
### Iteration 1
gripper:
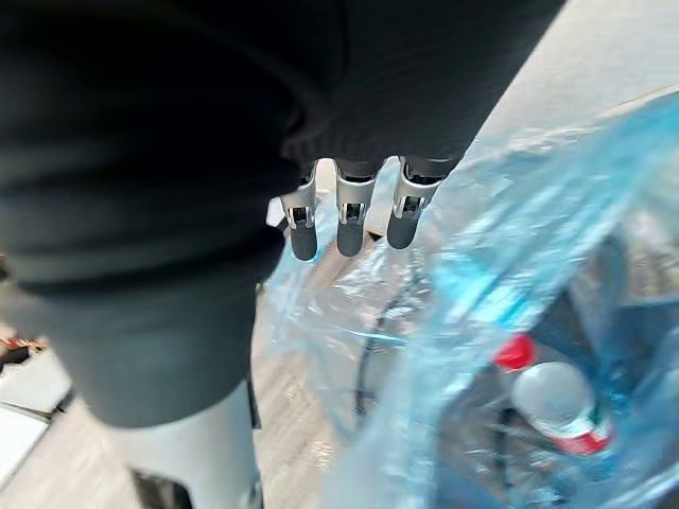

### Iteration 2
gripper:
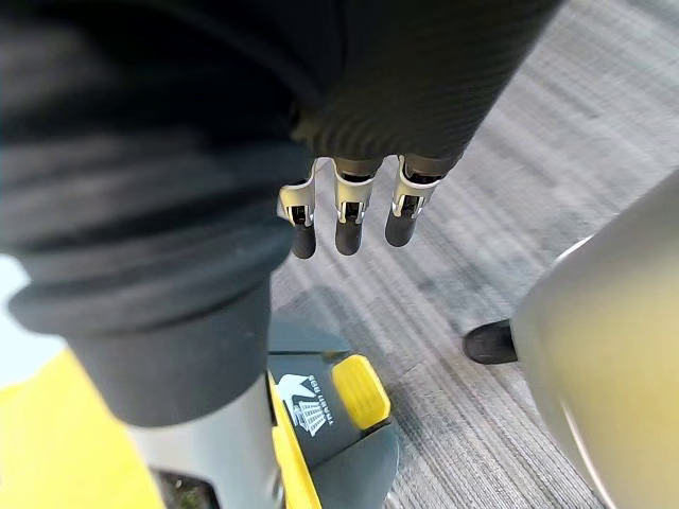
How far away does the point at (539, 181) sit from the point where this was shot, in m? 0.562
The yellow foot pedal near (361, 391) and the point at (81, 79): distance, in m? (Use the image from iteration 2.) 0.586
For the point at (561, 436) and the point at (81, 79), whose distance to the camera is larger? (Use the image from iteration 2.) point at (561, 436)
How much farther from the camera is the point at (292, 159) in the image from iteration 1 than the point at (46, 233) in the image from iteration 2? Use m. 0.022
